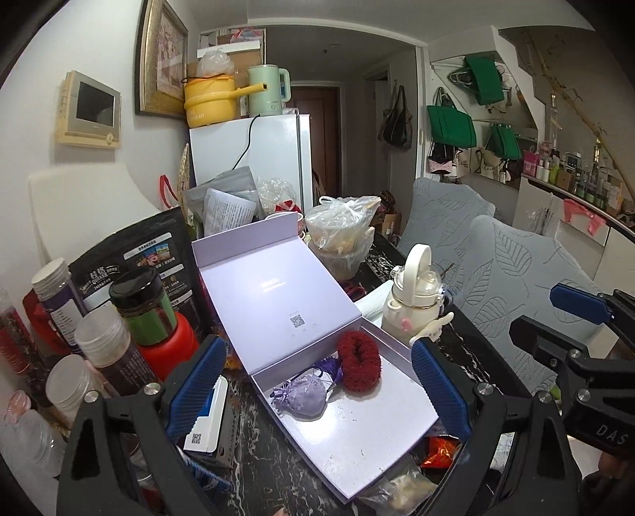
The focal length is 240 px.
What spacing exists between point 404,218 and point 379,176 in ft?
2.709

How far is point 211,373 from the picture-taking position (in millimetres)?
93

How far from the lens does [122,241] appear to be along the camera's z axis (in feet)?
0.885

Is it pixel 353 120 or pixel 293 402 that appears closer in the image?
pixel 293 402

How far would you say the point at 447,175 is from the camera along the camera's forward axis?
1.704 m

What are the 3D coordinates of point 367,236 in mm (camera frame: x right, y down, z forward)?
(129, -81, 603)

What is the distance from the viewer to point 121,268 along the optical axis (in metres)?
0.274

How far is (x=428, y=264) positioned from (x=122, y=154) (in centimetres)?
73.9

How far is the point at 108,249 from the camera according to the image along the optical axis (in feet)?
0.838

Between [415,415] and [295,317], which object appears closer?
[415,415]

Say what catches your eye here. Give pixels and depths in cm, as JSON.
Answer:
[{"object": "lilac box", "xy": [396, 428], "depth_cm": 28.3}, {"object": "tabletop", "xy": [261, 447], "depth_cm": 26.8}]

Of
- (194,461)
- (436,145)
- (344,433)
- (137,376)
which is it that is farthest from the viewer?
(436,145)

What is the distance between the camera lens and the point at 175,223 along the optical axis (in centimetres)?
33.2

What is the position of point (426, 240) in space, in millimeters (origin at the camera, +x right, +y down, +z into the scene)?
(440, -112, 901)

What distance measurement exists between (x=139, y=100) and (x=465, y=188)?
3.779ft

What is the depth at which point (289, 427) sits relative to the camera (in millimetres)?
296

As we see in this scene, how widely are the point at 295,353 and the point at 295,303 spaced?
3.47 inches

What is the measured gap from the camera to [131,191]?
0.451 m
